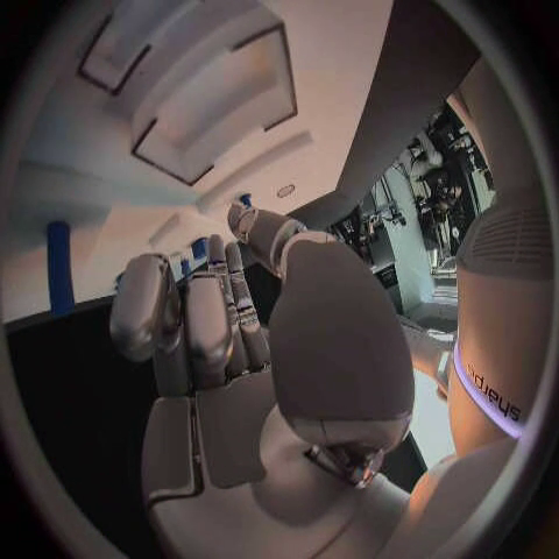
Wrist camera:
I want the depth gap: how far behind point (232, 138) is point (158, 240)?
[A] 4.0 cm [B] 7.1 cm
B
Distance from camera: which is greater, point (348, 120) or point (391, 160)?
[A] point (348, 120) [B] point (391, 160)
B
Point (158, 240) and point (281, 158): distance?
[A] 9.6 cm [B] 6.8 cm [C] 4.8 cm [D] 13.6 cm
D
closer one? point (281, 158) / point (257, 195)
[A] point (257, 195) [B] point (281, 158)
B
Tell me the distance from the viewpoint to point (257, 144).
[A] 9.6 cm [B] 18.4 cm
A
